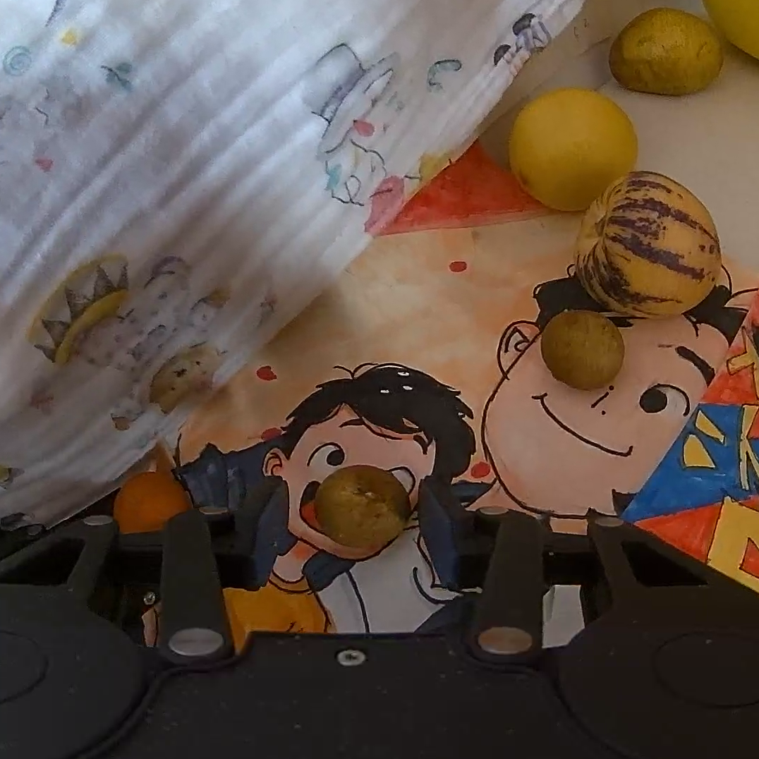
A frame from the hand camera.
Would choosing the small brown-green round fruit @ [362, 506] be an error if the request was for whichever of the small brown-green round fruit @ [362, 506] and the similar small brown fruit @ [582, 349] is further right in the image? Answer in JSON.

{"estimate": "yes"}

Horizontally speaking, is the greenish-yellow fruit @ [664, 58] between the small brown-green round fruit @ [362, 506] and the right edge of the image? Answer in JSON.

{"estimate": "yes"}

If you counted objects on each side of the photo's vertical midline, which side's count, right or left, would leave out the greenish-yellow fruit @ [664, 58]? Answer in JSON.

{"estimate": "left"}

If objects in the photo were listed from top to bottom, which of the similar small brown fruit @ [582, 349] or the small brown-green round fruit @ [362, 506] would come later? Answer in JSON.

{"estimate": "the small brown-green round fruit"}

